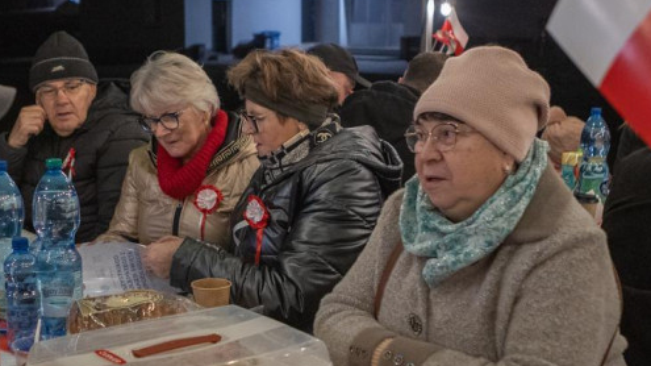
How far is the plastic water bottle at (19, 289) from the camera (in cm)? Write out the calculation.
Endpoints: (19, 236), (24, 355)
Actual span ~ 36.0 cm
Span in the image = sqrt((24 - 19)**2 + (355 - 236)**2) = 119 px
Focal length ~ 820 px
Depth = focal length * actual span / span in the image = 820 * 36.0 / 119 = 248.1 cm
